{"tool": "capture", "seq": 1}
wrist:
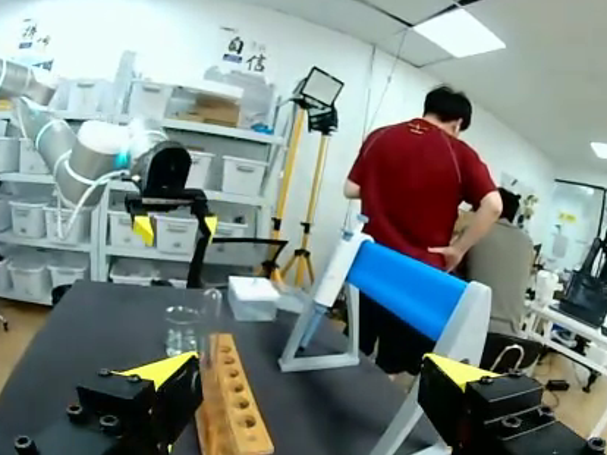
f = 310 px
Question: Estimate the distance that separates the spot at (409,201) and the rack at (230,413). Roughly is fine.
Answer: Approximately 38 inches.

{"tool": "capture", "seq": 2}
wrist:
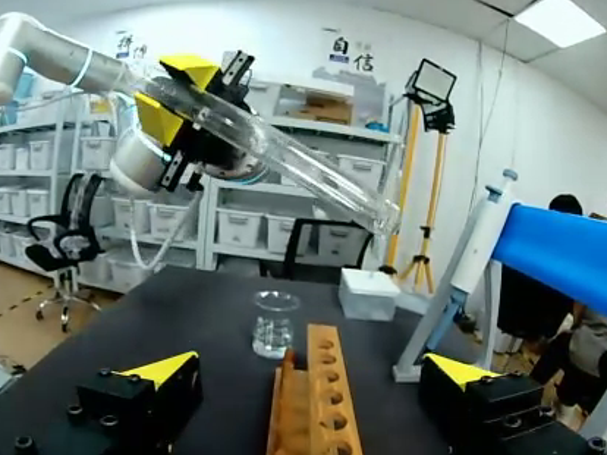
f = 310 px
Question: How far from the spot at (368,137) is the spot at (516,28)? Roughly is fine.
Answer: 69 inches or so.

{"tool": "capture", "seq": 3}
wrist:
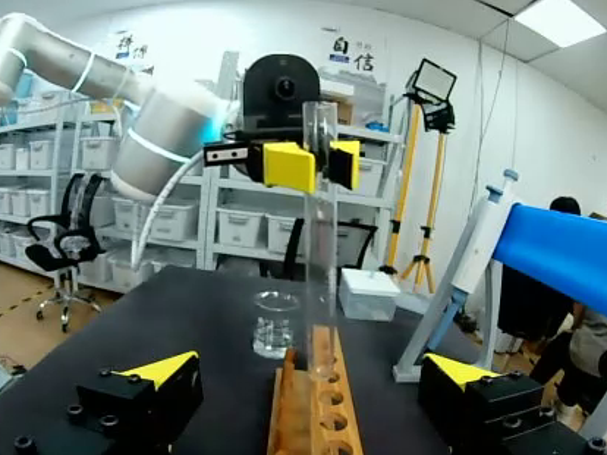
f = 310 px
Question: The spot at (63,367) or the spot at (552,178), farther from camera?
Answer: I think the spot at (552,178).

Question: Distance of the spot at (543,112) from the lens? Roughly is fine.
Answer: The spot at (543,112) sits about 89 inches away.

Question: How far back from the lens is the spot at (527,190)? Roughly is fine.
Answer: Roughly 93 inches from the viewpoint.

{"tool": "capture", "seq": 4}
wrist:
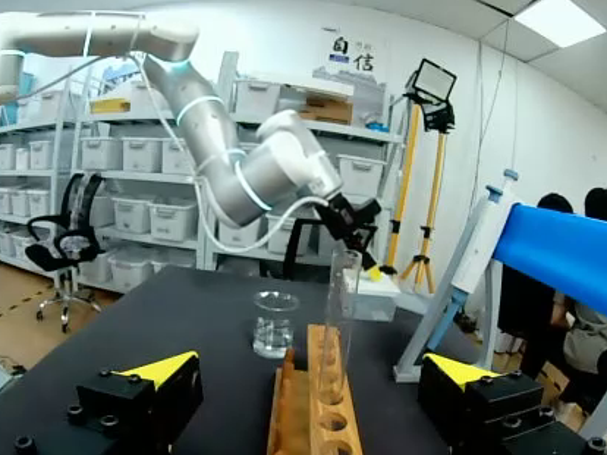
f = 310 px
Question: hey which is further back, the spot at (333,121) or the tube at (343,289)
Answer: I think the spot at (333,121).

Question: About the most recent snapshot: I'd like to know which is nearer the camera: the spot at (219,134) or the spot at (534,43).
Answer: The spot at (219,134) is closest.

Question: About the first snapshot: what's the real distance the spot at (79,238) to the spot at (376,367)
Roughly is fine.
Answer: 76 inches

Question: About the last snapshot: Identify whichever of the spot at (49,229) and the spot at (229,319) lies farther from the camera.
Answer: That would be the spot at (49,229).

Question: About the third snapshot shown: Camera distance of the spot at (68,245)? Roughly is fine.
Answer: About 60 inches.

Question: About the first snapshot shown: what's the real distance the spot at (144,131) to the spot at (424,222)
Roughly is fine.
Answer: Straight line: 37 inches.

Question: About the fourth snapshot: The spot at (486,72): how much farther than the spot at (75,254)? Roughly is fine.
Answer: Just about 29 inches.

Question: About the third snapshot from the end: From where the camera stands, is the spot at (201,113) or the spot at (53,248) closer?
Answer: the spot at (201,113)

